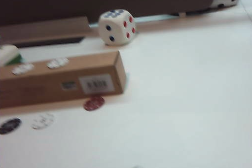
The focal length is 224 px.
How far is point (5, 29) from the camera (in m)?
0.83
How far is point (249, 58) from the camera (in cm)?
47.6
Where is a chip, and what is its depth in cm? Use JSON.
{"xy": [93, 103], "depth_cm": 42.5}
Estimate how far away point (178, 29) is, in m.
0.68
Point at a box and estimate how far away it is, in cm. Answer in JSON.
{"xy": [57, 85], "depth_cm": 42.9}
